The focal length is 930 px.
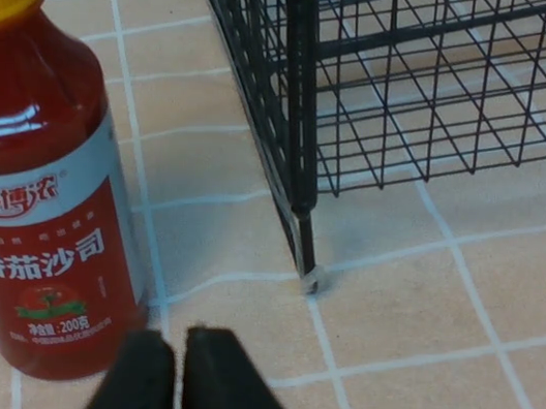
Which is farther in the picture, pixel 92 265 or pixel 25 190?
pixel 92 265

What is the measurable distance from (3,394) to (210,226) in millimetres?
90

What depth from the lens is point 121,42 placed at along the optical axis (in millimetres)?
402

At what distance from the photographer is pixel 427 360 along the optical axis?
28.3cm

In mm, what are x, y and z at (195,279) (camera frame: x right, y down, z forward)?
(-25, 25, 307)

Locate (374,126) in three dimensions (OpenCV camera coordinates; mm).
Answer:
(38, -29, 355)

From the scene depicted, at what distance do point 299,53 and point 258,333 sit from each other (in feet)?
0.328

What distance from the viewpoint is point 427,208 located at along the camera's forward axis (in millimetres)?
325

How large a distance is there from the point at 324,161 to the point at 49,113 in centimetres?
13.9

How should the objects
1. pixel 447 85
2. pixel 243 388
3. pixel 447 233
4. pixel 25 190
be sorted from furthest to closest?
pixel 447 85, pixel 447 233, pixel 25 190, pixel 243 388

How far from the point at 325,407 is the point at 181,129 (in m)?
0.133

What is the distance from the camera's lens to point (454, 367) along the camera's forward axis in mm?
281

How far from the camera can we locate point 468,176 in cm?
33.6

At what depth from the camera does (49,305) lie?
0.830 ft

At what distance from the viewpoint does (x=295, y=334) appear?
0.954ft

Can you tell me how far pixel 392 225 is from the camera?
0.321 m

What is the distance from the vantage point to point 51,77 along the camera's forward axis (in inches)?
8.38

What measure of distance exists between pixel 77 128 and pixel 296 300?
10.8 cm

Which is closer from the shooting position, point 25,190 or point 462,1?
point 25,190

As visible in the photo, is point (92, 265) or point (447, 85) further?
point (447, 85)

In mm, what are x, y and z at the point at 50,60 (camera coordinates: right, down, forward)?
(-52, -34, 213)

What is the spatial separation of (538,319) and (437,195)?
5.7cm

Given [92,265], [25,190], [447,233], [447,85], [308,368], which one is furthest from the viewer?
[447,85]
